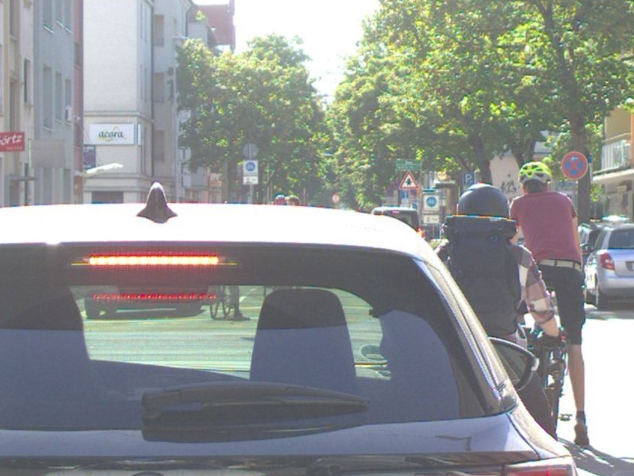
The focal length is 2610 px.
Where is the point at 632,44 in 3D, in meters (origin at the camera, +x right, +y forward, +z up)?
(6.48, 53.51, 3.95)

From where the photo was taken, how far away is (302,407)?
478 cm

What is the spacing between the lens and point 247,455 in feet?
15.1

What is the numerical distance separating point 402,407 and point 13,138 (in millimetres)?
58299

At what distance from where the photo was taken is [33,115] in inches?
2631

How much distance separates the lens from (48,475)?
454 cm

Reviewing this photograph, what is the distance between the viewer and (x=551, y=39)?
61.1 meters

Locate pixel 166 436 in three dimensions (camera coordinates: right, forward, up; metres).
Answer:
(-0.27, 4.67, -0.35)

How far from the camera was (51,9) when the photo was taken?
236ft

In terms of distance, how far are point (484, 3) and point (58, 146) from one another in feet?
63.8

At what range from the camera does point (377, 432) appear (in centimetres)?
471

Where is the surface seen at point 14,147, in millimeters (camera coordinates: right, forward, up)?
(-7234, 62523, 2148)

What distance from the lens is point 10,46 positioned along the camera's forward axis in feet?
205

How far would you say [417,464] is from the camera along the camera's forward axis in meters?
4.77

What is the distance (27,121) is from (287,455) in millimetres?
62031
